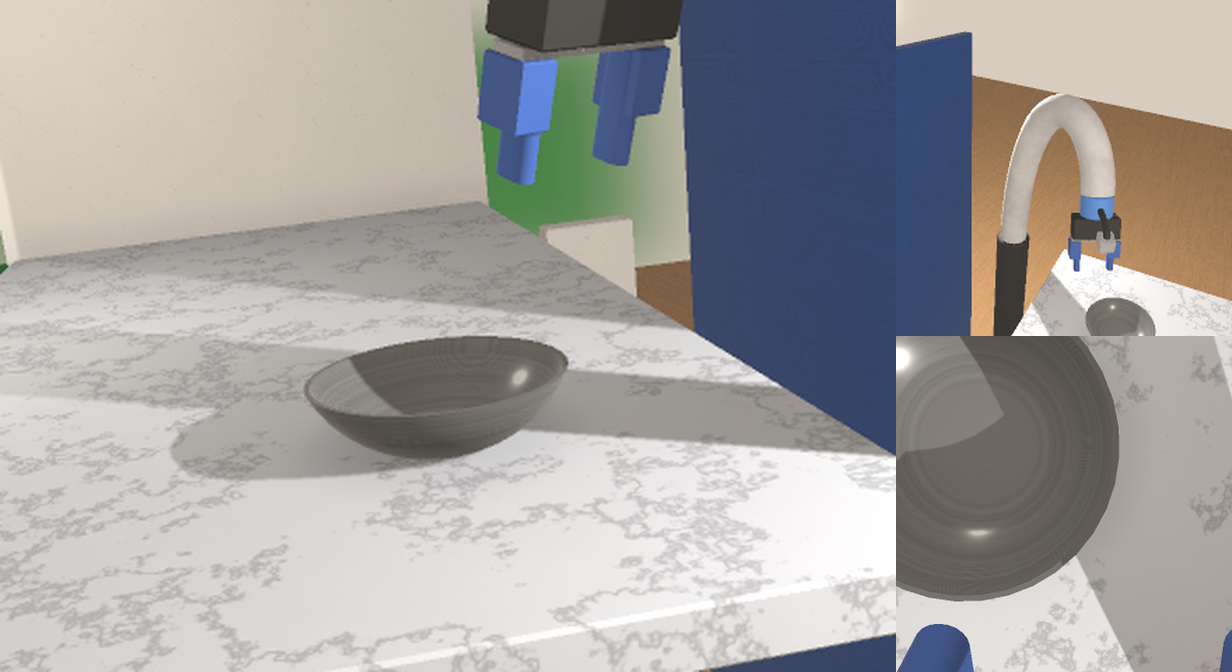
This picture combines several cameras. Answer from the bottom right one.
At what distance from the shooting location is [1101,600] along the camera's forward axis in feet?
0.83

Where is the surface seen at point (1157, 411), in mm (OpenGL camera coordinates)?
(51, 50, -235)

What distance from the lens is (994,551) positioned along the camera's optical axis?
0.24m

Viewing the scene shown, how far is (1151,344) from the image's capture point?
230 millimetres

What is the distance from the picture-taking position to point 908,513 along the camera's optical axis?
0.797 feet

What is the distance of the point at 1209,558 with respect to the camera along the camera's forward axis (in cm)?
24.5

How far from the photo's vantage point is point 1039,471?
9.51 inches

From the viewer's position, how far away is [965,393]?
0.24 m

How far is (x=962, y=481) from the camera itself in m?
0.25

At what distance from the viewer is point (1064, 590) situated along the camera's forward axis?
0.837 feet
